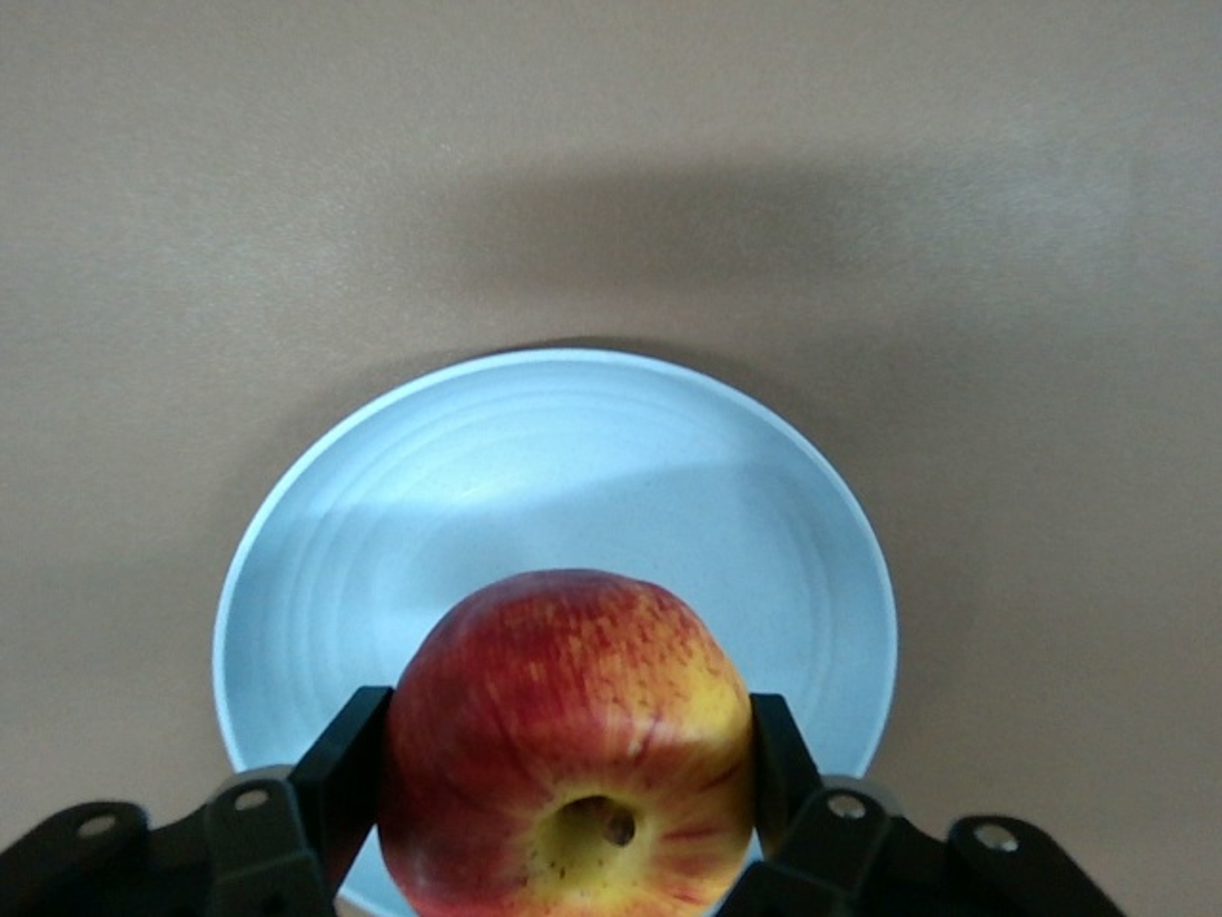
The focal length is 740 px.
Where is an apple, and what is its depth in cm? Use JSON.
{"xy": [566, 765], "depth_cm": 11.7}
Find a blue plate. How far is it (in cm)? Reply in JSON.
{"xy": [527, 459], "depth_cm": 22.1}
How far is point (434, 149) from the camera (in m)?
0.203
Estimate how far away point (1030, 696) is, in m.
0.269
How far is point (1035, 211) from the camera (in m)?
0.221
